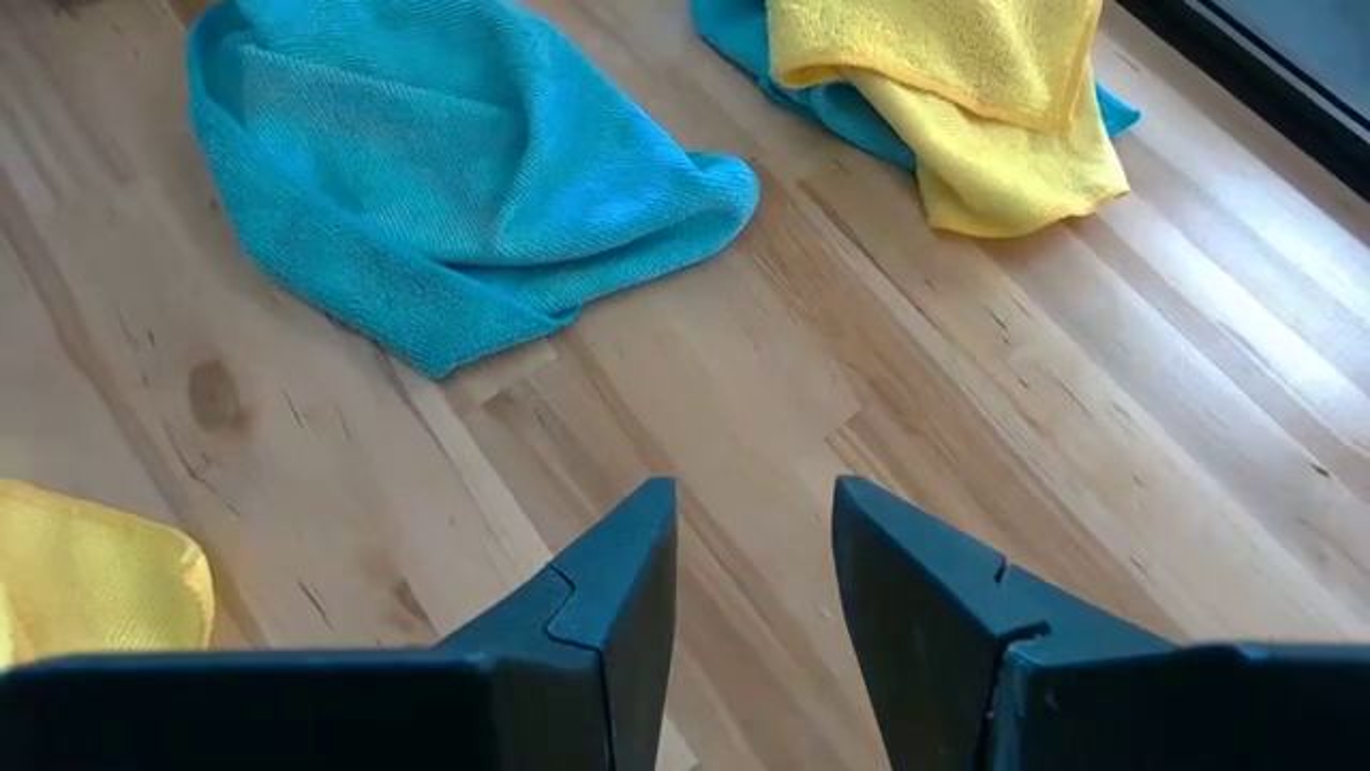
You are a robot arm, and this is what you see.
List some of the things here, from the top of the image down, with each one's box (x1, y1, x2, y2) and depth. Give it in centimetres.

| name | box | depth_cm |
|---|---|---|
| blue cloth | [188, 0, 758, 377] | 27.6 |
| blue cloth | [691, 0, 1141, 169] | 32.8 |
| yellow cloth | [766, 0, 1128, 238] | 30.0 |
| yellow cloth | [0, 480, 214, 668] | 21.8 |

